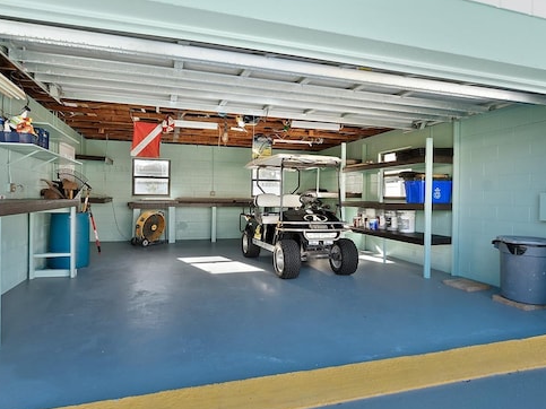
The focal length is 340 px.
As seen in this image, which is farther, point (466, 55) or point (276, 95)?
point (276, 95)

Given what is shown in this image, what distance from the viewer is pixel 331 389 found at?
222 centimetres

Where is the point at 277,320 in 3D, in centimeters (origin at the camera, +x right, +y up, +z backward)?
(4, -119, -347)

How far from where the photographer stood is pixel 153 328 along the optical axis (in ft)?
10.4

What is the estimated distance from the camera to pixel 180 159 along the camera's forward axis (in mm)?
9799

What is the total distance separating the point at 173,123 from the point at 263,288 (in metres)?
3.58

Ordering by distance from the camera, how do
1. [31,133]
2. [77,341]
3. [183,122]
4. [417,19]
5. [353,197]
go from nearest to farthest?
[417,19] → [77,341] → [31,133] → [183,122] → [353,197]

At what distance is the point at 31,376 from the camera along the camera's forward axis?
2293 mm

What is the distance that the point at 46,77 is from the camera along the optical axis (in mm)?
3953

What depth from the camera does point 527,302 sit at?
4111 mm

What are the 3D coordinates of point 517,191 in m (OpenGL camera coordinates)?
(3.36, 0.18, -4.77)

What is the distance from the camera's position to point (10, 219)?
4.30 metres

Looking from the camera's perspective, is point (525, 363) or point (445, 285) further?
point (445, 285)

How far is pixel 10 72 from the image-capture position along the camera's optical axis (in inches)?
158

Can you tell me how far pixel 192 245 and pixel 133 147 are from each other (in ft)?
10.3

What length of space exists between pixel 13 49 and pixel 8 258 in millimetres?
2597

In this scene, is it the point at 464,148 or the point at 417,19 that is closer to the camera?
the point at 417,19

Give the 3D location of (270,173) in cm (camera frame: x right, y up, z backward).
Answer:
(-9, 99, -1082)

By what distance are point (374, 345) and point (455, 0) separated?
2763 mm

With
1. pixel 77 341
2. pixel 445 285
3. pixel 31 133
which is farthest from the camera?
pixel 445 285

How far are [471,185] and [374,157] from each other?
285 centimetres

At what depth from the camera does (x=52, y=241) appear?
5.38m

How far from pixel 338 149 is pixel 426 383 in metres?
8.11
